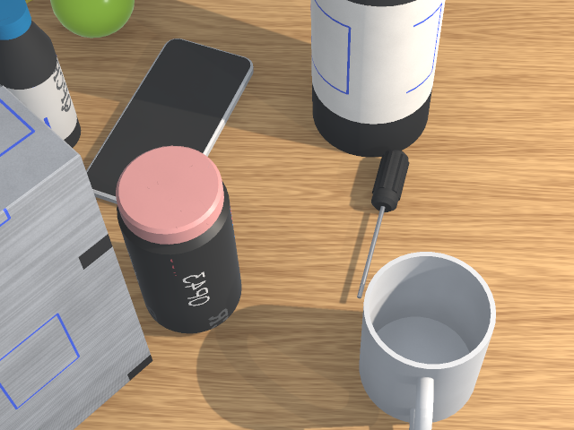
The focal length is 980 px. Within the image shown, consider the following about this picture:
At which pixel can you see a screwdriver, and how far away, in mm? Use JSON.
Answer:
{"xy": [386, 194], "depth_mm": 684}

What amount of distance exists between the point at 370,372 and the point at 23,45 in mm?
308

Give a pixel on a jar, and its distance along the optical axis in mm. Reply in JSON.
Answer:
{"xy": [180, 237], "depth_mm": 550}

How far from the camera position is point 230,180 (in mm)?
718

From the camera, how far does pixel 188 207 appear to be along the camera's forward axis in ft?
1.810

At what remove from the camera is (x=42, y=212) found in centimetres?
45.5

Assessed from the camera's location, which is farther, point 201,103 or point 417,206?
point 201,103

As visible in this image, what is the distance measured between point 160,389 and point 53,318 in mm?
133

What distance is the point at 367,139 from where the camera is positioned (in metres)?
0.707

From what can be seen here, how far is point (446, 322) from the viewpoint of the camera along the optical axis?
0.642 metres

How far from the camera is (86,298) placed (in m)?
0.532

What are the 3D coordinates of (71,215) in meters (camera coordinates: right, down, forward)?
(-0.104, 0.000, 0.473)

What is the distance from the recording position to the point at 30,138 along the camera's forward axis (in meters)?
0.455

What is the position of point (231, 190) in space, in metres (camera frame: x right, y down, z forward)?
(-0.040, -0.018, 0.713)

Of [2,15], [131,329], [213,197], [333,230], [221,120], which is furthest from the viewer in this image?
[221,120]

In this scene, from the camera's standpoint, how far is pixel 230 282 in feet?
2.039

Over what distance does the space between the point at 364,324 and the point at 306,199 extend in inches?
6.31

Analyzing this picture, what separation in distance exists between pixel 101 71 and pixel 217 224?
0.872 ft

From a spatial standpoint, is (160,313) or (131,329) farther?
(160,313)
